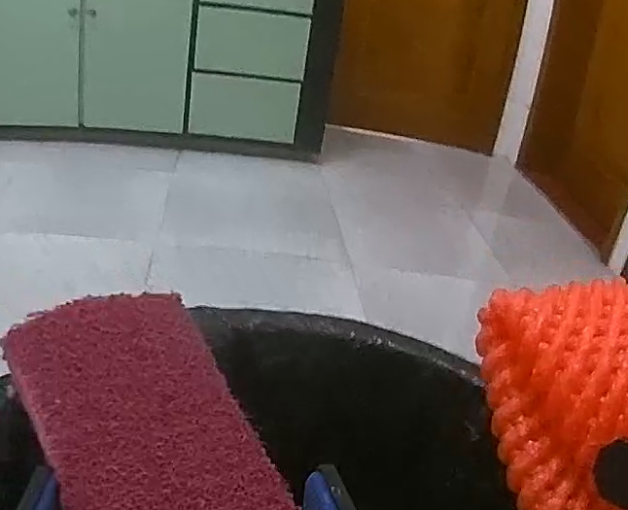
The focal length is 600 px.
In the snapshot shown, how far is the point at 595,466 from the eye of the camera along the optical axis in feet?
0.514

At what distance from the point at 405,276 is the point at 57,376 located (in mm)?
1384

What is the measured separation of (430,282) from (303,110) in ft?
2.542

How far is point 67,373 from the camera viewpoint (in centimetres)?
12.4

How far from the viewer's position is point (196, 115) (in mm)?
1904

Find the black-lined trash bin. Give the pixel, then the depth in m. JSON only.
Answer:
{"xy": [380, 384], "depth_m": 0.320}

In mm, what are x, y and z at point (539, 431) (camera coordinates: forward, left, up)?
(183, -77, -56)

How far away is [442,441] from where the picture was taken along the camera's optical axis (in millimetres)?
314

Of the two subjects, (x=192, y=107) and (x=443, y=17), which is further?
(x=443, y=17)

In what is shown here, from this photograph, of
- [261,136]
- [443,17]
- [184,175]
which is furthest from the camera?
[443,17]

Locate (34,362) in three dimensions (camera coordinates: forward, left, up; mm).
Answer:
(126, 65, -25)

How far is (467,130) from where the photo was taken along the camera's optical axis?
102.02 inches

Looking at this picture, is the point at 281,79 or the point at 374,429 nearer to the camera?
the point at 374,429

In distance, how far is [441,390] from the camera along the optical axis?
1.025 ft

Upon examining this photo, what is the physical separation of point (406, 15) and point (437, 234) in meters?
1.094

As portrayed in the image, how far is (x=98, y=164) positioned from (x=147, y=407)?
69.66 inches

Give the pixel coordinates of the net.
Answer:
(613, 403)

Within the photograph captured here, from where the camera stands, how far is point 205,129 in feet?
6.332

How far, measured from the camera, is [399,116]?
2.524 m
